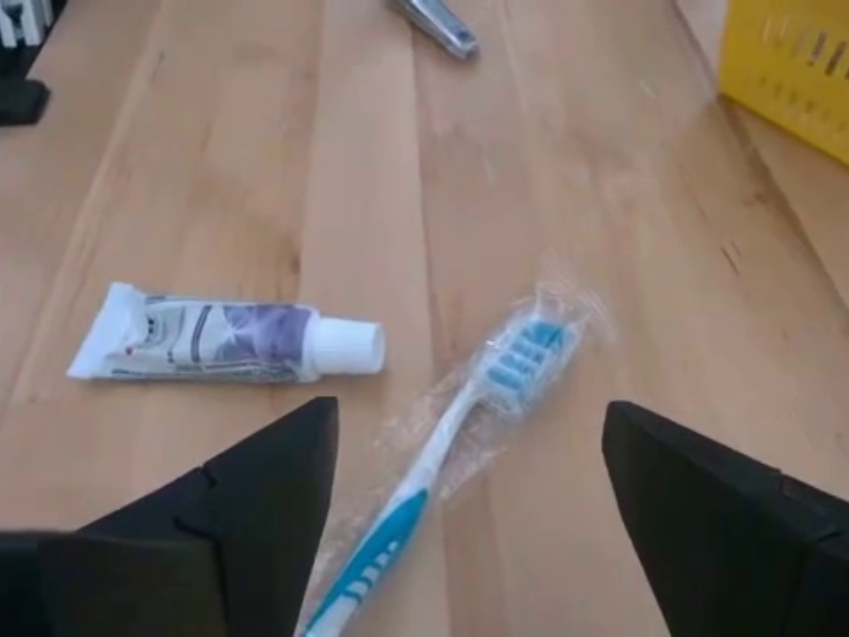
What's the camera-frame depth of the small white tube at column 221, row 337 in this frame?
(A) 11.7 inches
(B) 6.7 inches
(B) 6.7 inches
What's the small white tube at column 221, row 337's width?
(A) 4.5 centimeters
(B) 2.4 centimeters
(B) 2.4 centimeters
